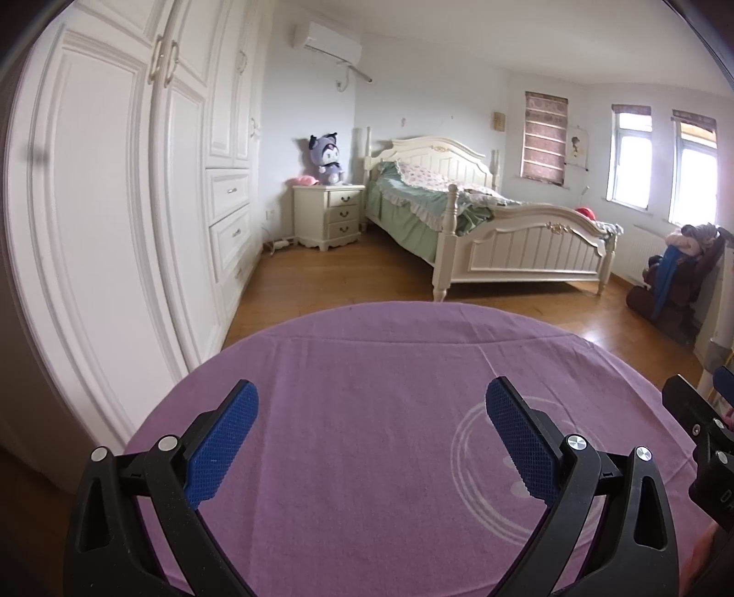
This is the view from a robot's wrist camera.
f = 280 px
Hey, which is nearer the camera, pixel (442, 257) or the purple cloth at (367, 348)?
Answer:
the purple cloth at (367, 348)
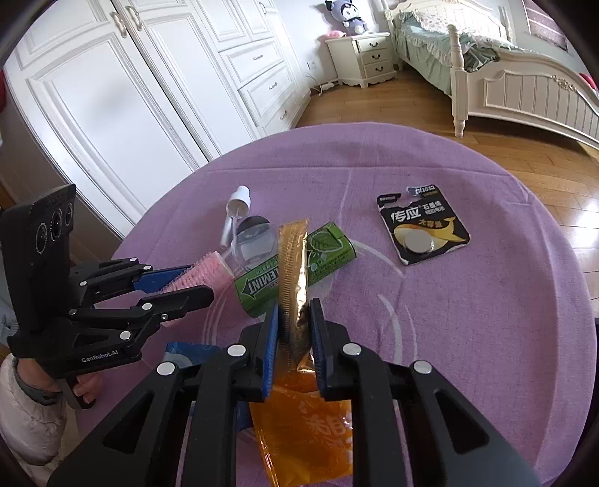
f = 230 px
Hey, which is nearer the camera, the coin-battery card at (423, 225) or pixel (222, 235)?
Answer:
the coin-battery card at (423, 225)
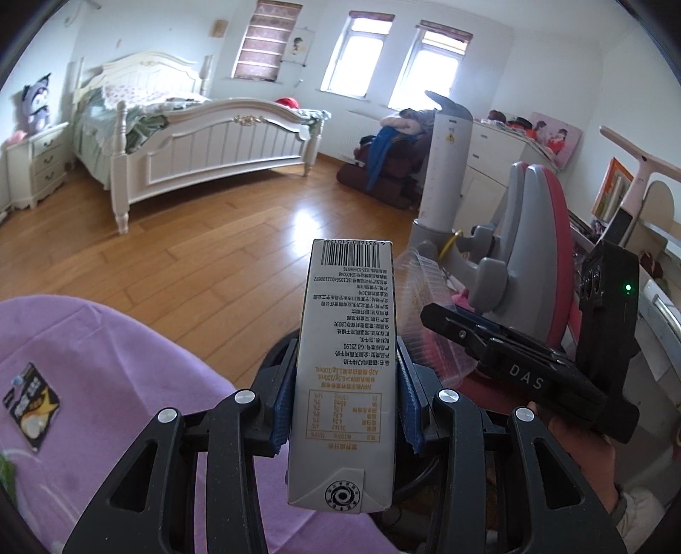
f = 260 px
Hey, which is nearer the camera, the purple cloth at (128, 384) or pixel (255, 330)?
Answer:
the purple cloth at (128, 384)
